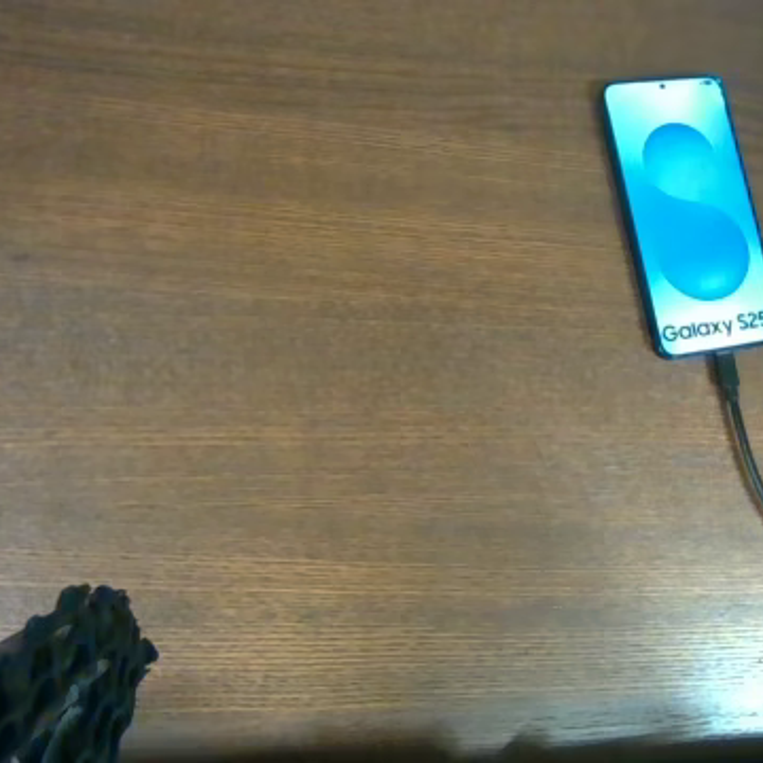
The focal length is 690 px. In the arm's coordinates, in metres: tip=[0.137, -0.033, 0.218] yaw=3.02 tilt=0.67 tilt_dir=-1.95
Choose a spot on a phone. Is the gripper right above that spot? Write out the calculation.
Phone: at (711, 297)
Where the gripper would land: (367, 546)
Error right in the picture ≈ 0.179 m
Error up in the picture ≈ 0.130 m
Picture right, in the arm's axes = (cos(yaw), sin(yaw)) = (cos(3.02), sin(3.02)) = (-0.993, 0.121)
Picture up, in the arm's axes = (-sin(yaw), cos(yaw)) = (-0.121, -0.993)
Move = error right × picture right + error up × picture up = 0.179 × (-0.993, 0.121) + 0.130 × (-0.121, -0.993) = (-0.193, -0.107) m
Goal = tip + move = (0.137, -0.033) + (-0.193, -0.107) = (-0.056, -0.140) m
Length of the move = √((-0.193)² + (-0.107)²) = 0.221 m
Lined up (within 0.02 m)? 0.221 ≥ 0.02, so no
